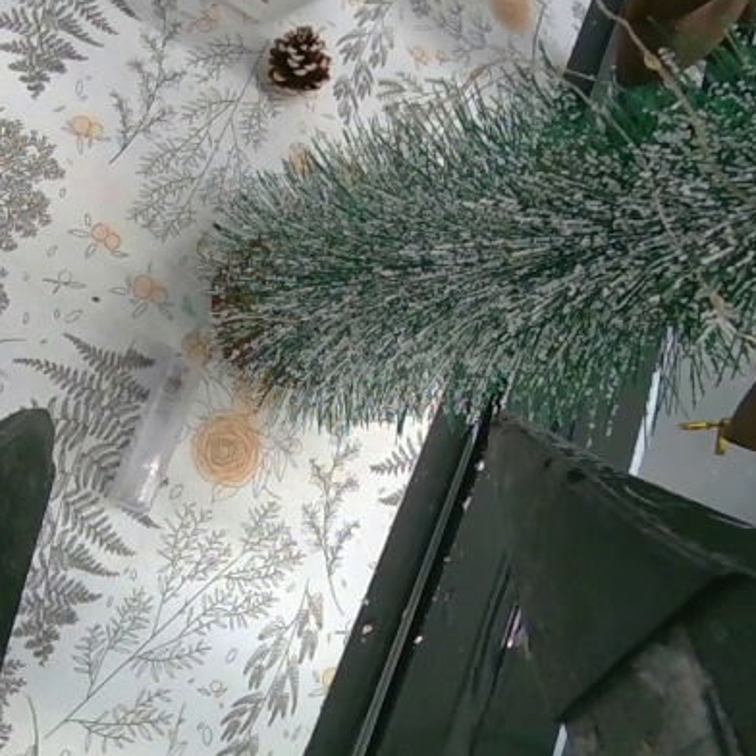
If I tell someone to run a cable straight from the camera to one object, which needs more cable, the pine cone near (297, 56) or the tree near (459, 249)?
The pine cone

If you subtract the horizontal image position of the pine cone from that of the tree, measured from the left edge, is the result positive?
Yes

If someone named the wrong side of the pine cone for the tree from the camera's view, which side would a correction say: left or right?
Right

